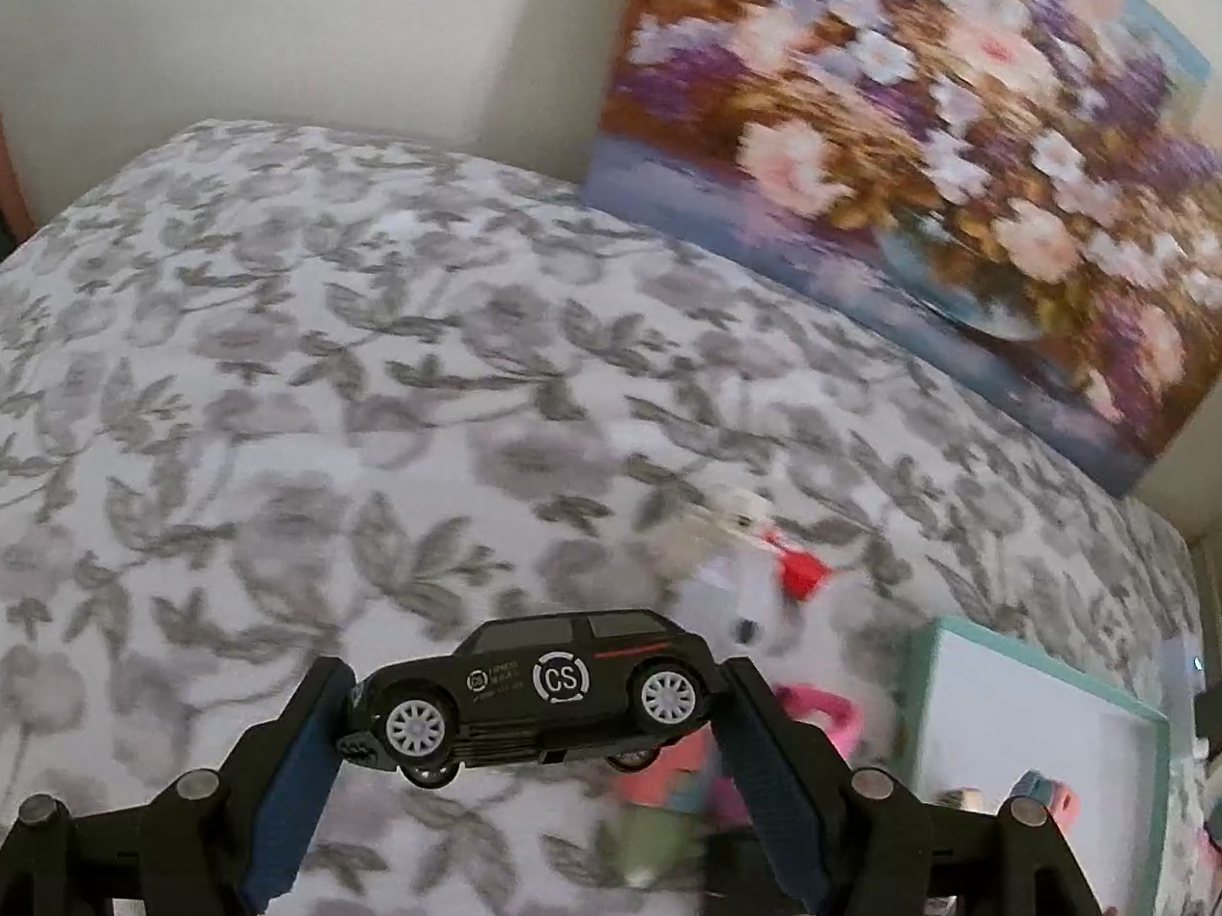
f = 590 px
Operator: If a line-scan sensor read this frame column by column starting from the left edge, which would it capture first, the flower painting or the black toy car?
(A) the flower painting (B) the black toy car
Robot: B
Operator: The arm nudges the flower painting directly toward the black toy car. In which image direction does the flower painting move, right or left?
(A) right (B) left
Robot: B
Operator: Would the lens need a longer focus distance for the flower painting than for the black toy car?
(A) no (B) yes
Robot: B
